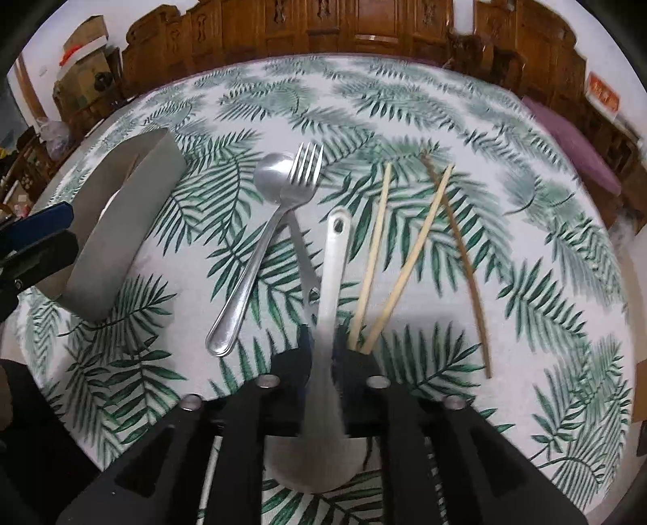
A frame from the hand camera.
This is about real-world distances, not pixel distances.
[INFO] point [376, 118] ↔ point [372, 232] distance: 180 mm
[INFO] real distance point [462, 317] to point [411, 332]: 37 mm
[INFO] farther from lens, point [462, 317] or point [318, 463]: point [462, 317]
